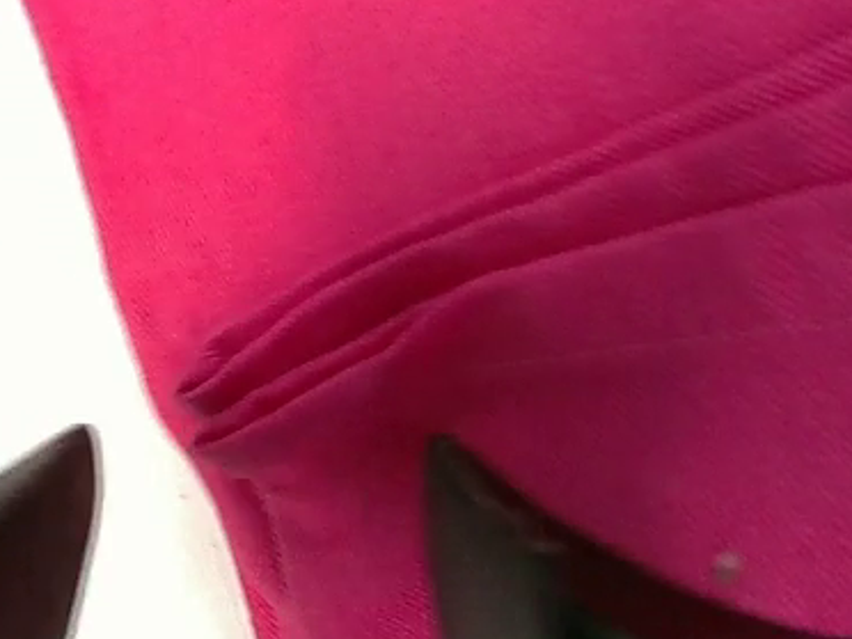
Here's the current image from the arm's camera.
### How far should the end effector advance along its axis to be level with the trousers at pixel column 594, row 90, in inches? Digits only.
1.4

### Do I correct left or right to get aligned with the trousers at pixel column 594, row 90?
right

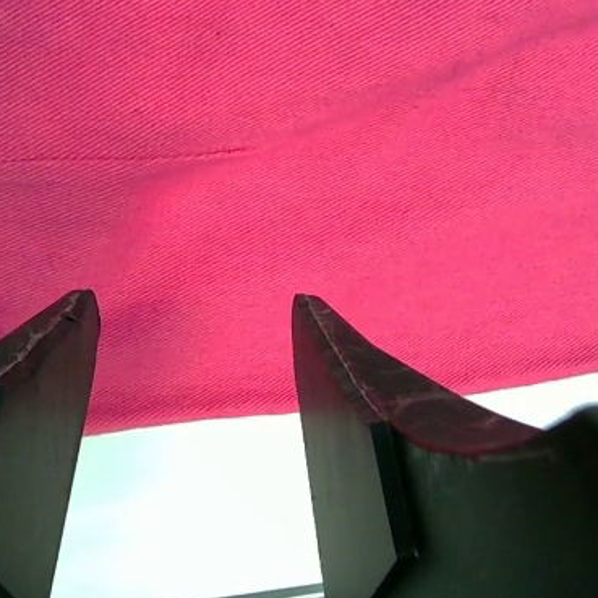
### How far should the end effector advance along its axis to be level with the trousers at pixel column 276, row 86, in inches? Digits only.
3.4

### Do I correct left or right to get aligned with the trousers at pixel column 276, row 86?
right

